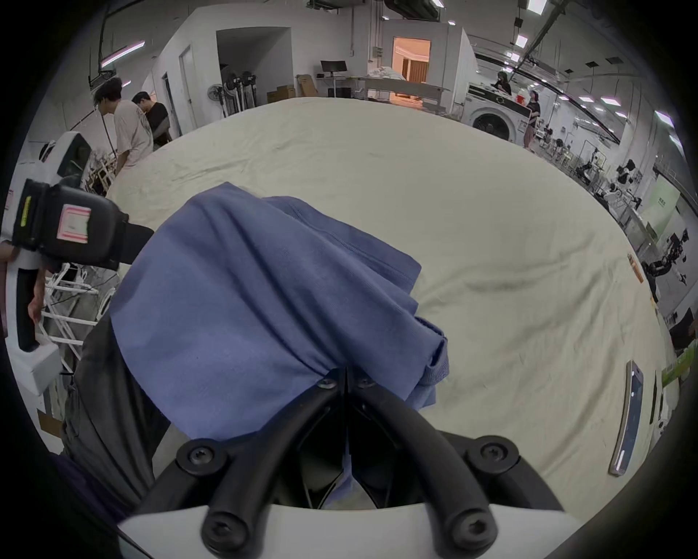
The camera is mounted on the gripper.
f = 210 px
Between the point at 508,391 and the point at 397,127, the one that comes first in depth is the point at 508,391.
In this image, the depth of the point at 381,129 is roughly 406 millimetres.
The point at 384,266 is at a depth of 143 millimetres.
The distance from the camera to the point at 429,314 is 139 millimetres.
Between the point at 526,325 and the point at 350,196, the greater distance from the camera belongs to the point at 350,196.
